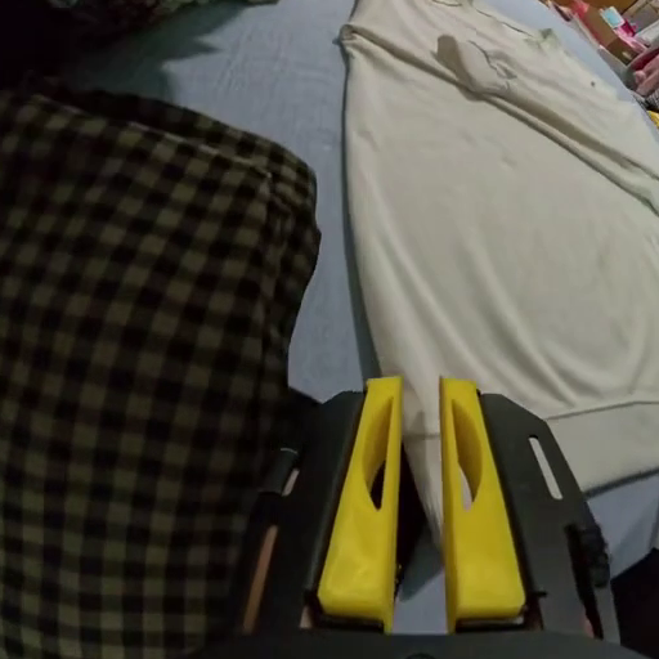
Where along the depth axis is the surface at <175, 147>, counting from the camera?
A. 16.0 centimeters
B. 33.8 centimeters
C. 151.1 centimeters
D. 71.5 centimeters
A
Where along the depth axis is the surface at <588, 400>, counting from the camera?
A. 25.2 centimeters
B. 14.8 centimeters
A
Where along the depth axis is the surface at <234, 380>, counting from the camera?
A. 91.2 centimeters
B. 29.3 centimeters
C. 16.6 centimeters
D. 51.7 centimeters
C
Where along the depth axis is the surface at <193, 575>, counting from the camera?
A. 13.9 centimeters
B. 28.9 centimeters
A
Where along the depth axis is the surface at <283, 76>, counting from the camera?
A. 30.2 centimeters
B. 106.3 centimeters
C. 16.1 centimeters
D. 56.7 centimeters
A
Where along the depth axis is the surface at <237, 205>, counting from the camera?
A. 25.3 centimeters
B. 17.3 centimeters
B
